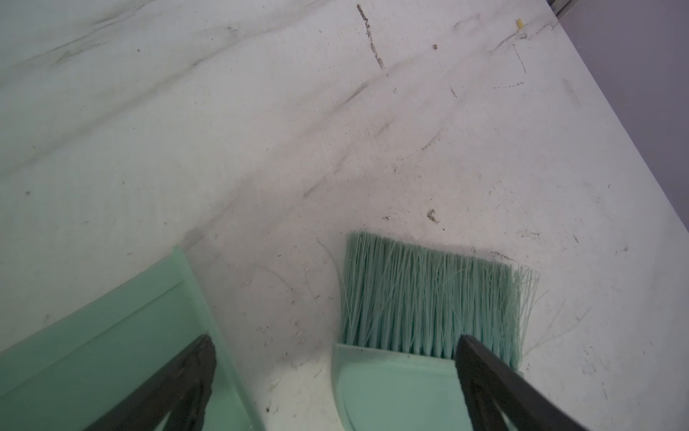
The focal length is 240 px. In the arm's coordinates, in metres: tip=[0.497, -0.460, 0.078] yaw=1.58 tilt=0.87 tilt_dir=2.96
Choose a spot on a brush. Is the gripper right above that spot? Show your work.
Brush: at (429, 298)
Where the gripper would land: (316, 341)
Error right in the picture: about 0.072 m
Error up in the picture: about 0.022 m
Picture right, in the arm's axes = (cos(yaw), sin(yaw)) = (cos(1.58), sin(1.58)) = (-0.009, 1.000)
Picture up, in the arm's axes = (-sin(yaw), cos(yaw)) = (-1.000, -0.009)
Move = error right * picture right + error up * picture up = 0.072 * (-0.009, 1.000) + 0.022 * (-1.000, -0.009) = (-0.023, 0.072) m
Goal = tip + move = (0.497, -0.460) + (-0.023, 0.072) = (0.474, -0.388) m
Length of the move = sqrt((-0.023)^2 + 0.072^2) = 0.076 m
Lined up (within 0.02 m)? 0.076 >= 0.02, so no
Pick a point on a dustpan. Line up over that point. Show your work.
Dustpan: at (111, 336)
Where the gripper would land: (316, 341)
Error right in the picture: about -0.102 m
Error up in the picture: about 0.004 m
Picture right, in the arm's axes = (cos(yaw), sin(yaw)) = (cos(1.58), sin(1.58)) = (-0.009, 1.000)
Picture up, in the arm's axes = (-sin(yaw), cos(yaw)) = (-1.000, -0.009)
Move = error right * picture right + error up * picture up = -0.102 * (-0.009, 1.000) + 0.004 * (-1.000, -0.009) = (-0.003, -0.102) m
Goal = tip + move = (0.497, -0.460) + (-0.003, -0.102) = (0.494, -0.562) m
Length of the move = sqrt((-0.003)^2 + (-0.102)^2) = 0.102 m
Lined up before the move (within 0.02 m)? 0.102 >= 0.02, so no
